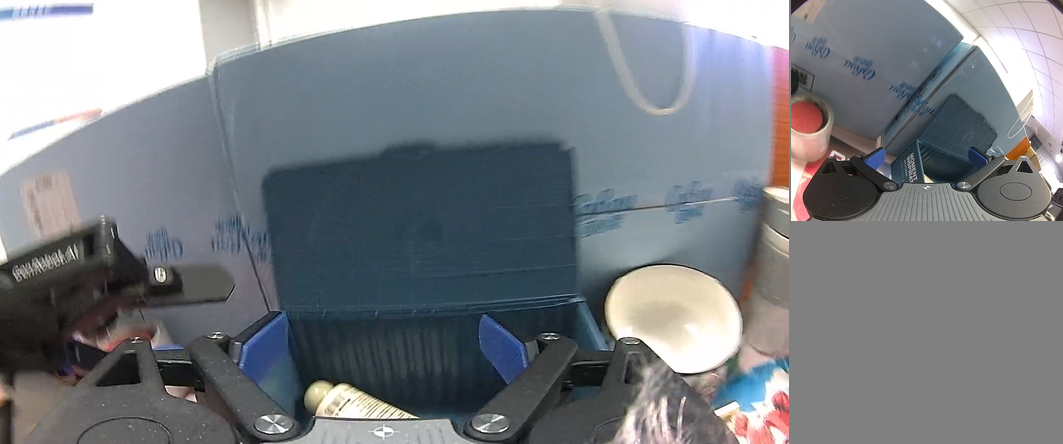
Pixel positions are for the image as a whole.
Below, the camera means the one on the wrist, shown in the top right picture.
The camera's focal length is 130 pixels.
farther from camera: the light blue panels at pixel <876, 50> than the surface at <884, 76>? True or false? False.
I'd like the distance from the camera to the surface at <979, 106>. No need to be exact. The surface at <979, 106> sits about 23 cm away.
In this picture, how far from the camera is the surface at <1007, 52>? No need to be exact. I'd say 266 cm.
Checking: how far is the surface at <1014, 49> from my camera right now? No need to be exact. Estimated at 225 cm.
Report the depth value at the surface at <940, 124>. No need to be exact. 22 cm.
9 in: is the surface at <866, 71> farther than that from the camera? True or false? False.
